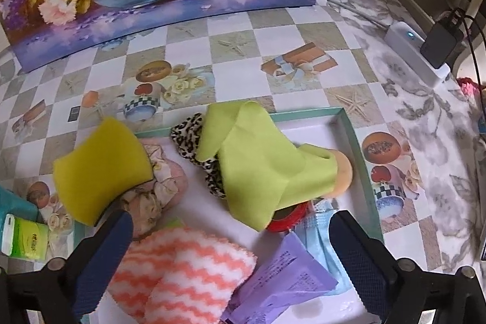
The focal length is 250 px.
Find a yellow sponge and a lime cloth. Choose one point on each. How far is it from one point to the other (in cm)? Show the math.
Yellow sponge: pixel (111, 162), depth ≈ 21.0 cm
Lime cloth: pixel (268, 175), depth ≈ 20.8 cm
Difference across the image ≈ 14.0 cm
Depth difference = 21.0 − 20.8 = 0.2 cm
Straight-line distance = √(difference across the image² + depth difference²) = √(14.0² + 0.2²) = 14.0 cm
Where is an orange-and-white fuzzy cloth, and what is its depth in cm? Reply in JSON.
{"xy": [175, 280], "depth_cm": 15.3}
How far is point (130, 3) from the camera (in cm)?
34.3
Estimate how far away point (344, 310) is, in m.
0.177
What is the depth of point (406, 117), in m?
0.262
